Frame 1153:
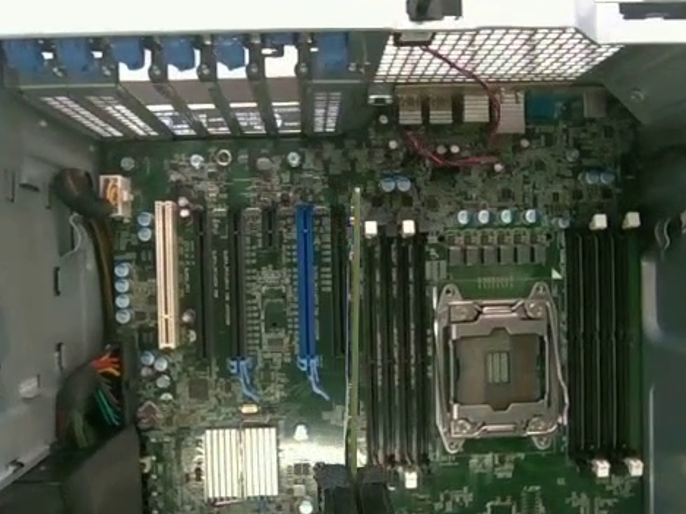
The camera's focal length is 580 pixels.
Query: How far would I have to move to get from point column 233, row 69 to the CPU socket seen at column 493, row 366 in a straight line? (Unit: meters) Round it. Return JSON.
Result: {"value_m": 0.23}
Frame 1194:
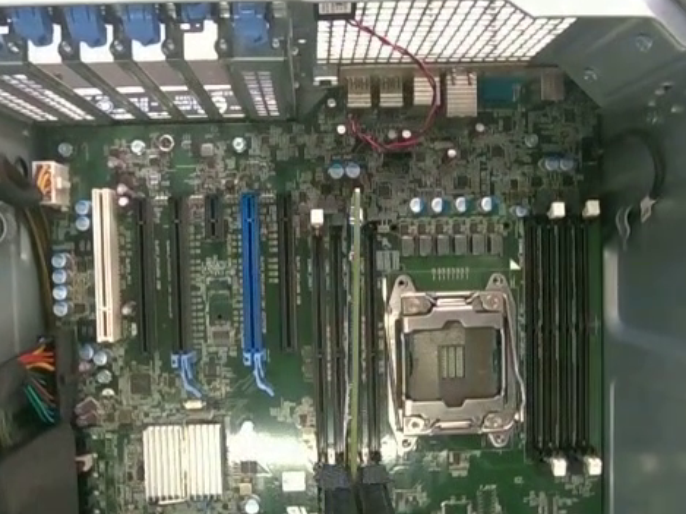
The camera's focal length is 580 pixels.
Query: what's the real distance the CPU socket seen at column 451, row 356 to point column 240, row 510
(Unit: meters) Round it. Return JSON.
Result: {"value_m": 0.15}
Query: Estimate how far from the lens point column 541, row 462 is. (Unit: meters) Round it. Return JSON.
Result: {"value_m": 0.34}
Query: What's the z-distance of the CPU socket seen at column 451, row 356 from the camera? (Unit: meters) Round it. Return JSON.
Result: {"value_m": 0.34}
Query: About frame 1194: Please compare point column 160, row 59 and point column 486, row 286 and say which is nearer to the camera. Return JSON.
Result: {"value": "point column 160, row 59"}
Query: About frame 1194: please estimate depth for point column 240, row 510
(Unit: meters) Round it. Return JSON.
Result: {"value_m": 0.33}
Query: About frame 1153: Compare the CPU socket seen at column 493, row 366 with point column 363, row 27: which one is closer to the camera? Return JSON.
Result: {"value": "point column 363, row 27"}
